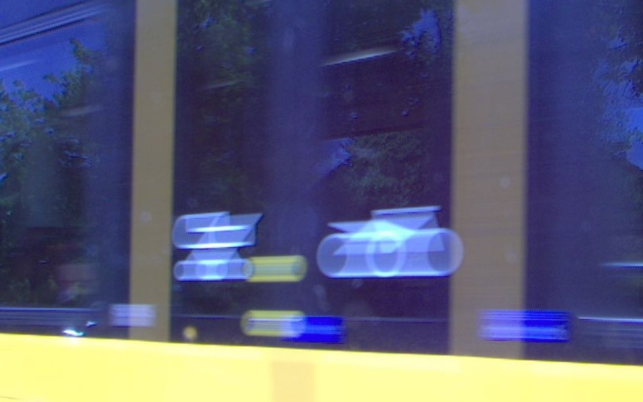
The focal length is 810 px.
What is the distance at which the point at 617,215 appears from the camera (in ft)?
7.47

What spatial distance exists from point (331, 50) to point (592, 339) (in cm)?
122

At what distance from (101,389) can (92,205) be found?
72cm

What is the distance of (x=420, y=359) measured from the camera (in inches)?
91.3

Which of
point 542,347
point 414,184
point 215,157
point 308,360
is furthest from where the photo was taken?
point 215,157

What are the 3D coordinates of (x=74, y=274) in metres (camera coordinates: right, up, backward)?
(-0.97, -0.29, -3.41)

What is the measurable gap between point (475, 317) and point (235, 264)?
0.97m

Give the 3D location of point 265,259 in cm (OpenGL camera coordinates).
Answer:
(-18, -19, -276)

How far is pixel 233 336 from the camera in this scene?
2814 mm

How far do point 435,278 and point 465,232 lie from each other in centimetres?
16

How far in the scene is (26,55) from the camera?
395cm

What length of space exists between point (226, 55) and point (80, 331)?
1.30m

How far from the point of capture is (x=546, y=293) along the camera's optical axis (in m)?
2.29

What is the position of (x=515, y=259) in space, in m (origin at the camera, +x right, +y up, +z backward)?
(0.54, -0.16, -2.23)

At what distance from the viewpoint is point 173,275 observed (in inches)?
122

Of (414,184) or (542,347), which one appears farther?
(414,184)

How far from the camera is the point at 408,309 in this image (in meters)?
2.40

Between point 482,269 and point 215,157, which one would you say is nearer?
point 482,269

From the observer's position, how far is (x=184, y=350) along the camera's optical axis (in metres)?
3.05

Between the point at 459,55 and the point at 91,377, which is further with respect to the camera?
the point at 91,377

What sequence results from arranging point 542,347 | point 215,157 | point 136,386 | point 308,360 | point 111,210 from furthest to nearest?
point 111,210 → point 136,386 → point 215,157 → point 308,360 → point 542,347

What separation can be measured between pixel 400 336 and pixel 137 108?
1867mm

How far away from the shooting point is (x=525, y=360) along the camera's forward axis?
2096 mm
